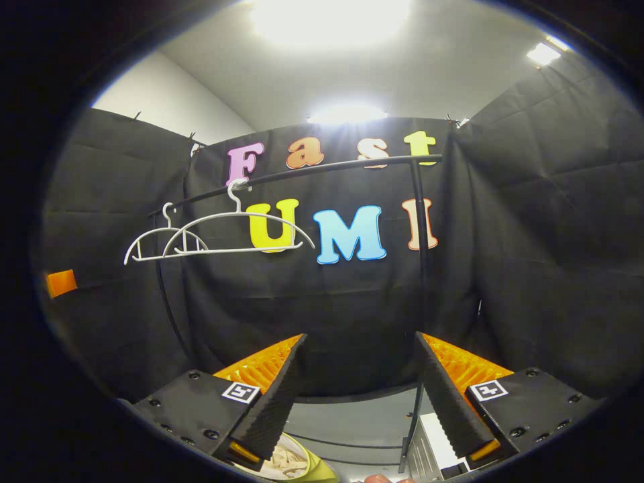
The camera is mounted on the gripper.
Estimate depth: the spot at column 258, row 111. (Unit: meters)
Around 2.522 meters.

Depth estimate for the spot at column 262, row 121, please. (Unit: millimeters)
2784 millimeters from the camera.

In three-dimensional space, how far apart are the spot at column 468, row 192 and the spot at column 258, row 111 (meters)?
Close to 3.032 meters.

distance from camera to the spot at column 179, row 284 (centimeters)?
About 115.6 centimeters.

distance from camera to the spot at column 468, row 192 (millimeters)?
933 millimeters or so.

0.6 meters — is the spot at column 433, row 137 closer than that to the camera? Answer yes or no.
No

